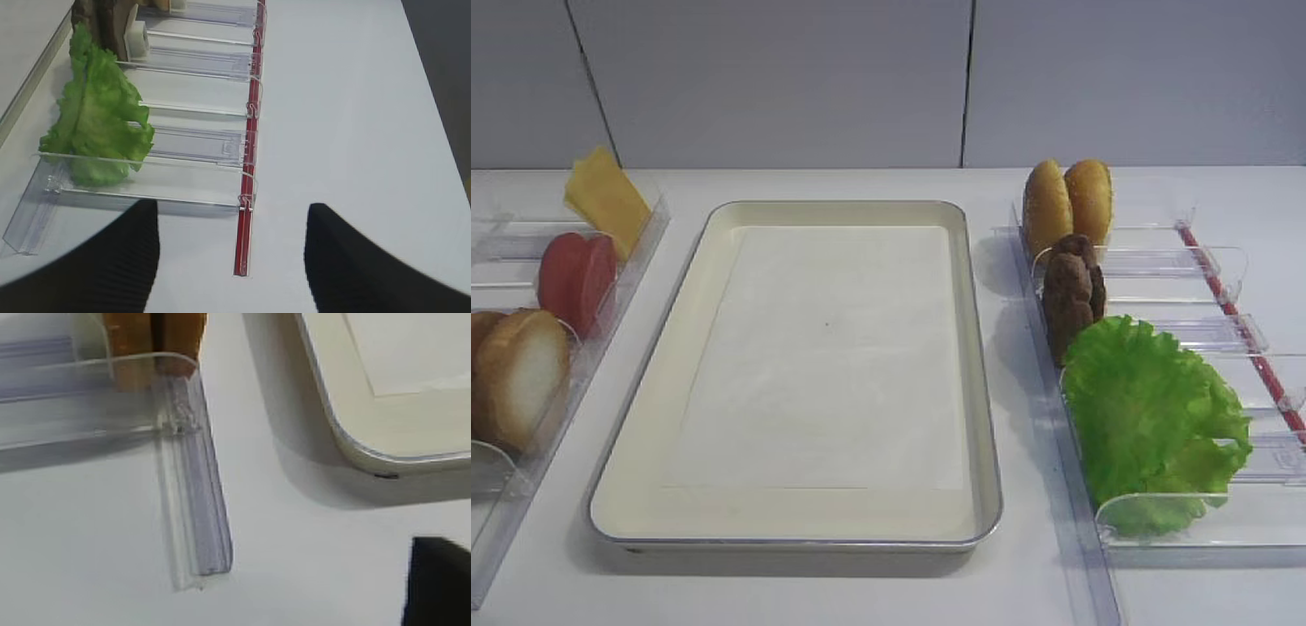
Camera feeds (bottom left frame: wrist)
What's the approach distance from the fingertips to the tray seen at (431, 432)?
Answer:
0.200 meters
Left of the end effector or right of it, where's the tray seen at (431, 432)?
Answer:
right
